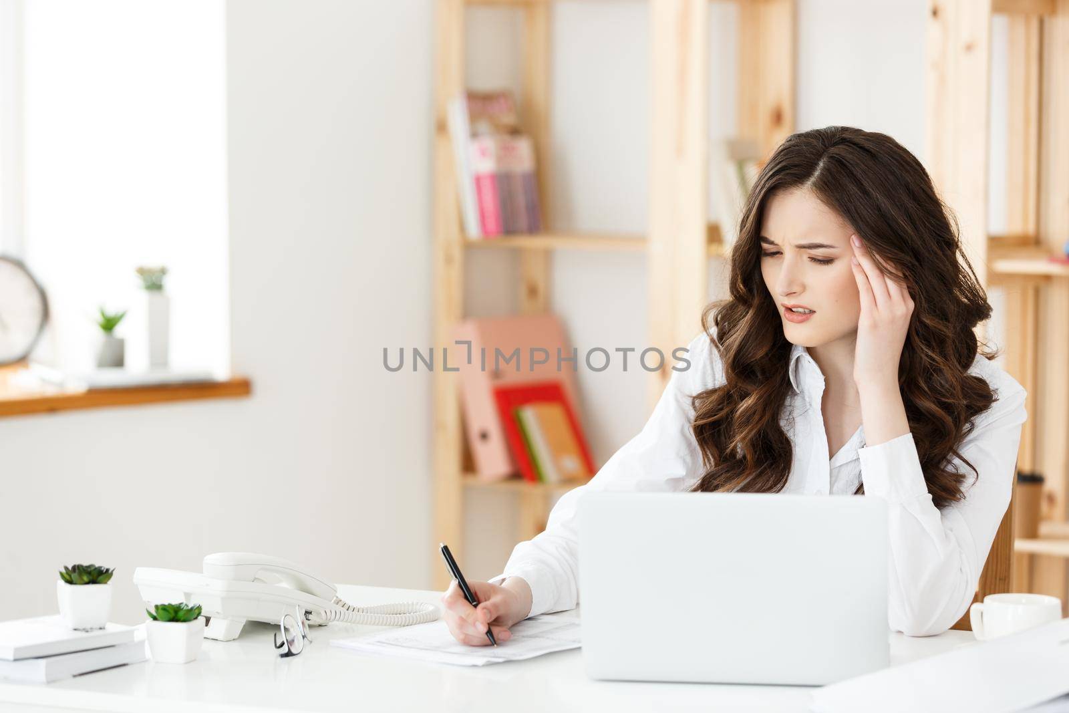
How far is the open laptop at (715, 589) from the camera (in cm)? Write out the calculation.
Opposite edges: (578, 585), (888, 585)
Real span parallel to the image plane ≈ 36.2 cm
Span in the image = 888 - 578 = 310 px
Focal length ≈ 3220 px
Distance from the camera = focal length * real span / span in the image = 3220 * 36.2 / 310 = 376.0 cm
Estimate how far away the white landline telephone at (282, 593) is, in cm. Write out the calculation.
Opposite edges: (144, 603), (434, 605)
Real span parallel to the image plane ≈ 36.1 cm
Span in the image = sqrt((434 - 144)^2 + (605 - 603)^2) = 290 px
Distance from the camera = focal length * real span / span in the image = 3220 * 36.1 / 290 = 400.8 cm
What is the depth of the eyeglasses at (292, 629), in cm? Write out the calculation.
Opposite edges: (297, 607), (297, 655)
Real span parallel to the image plane ≈ 6.0 cm
Span in the image = 655 - 607 = 48 px
Distance from the camera = focal length * real span / span in the image = 3220 * 6.0 / 48 = 402.5 cm
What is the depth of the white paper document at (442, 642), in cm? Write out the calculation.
Opposite edges: (334, 644), (580, 625)
Real span parallel to the image plane ≈ 30.5 cm
Span in the image = sqrt((580 - 334)^2 + (644 - 625)^2) = 247 px
Distance from the camera = focal length * real span / span in the image = 3220 * 30.5 / 247 = 397.6 cm
